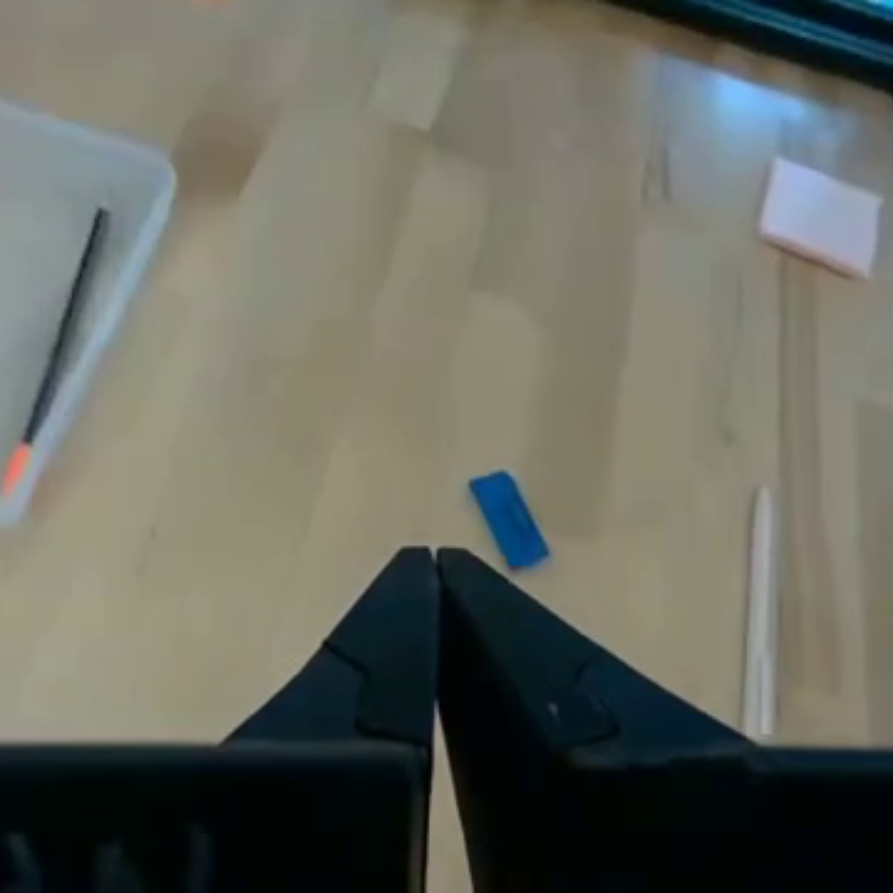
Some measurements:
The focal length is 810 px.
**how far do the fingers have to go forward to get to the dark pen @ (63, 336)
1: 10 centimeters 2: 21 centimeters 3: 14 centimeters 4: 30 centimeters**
4

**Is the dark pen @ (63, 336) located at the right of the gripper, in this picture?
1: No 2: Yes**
1

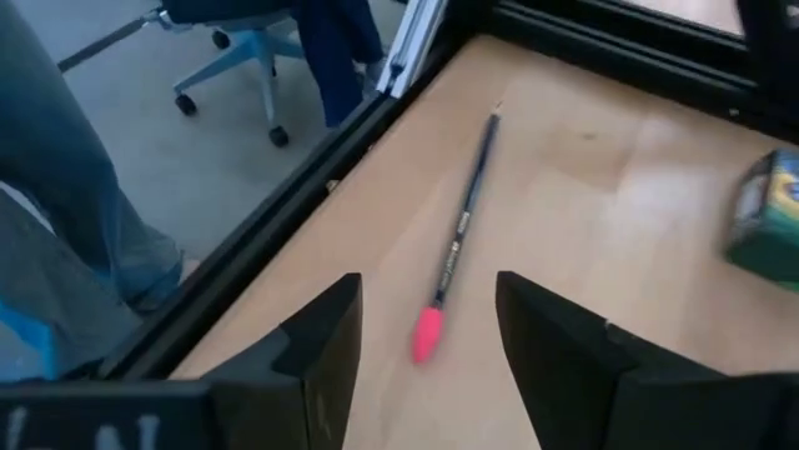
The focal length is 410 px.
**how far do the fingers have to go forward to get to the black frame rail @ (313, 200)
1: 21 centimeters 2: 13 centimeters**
2

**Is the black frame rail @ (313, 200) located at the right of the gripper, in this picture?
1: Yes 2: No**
2

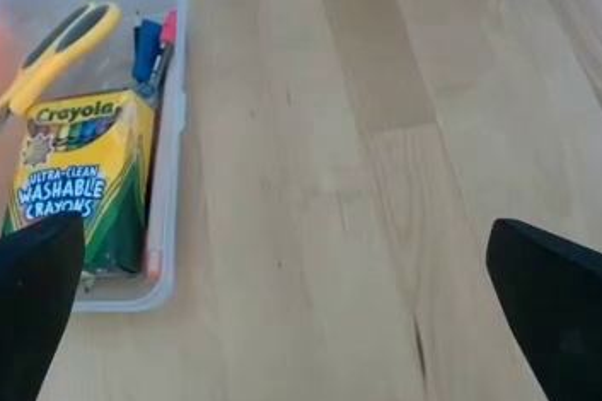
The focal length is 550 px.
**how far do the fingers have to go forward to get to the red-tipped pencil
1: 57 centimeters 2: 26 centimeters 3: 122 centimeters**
2

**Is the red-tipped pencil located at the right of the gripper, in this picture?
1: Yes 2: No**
2

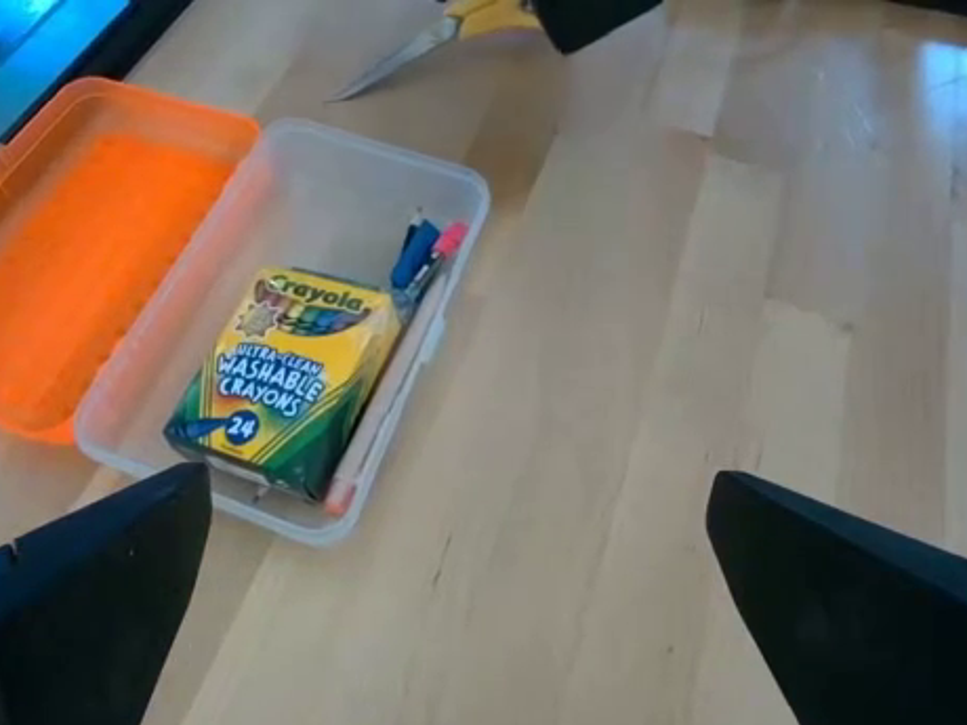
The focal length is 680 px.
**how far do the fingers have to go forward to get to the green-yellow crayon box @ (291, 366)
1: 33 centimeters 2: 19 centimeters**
2

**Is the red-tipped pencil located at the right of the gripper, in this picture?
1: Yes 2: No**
2

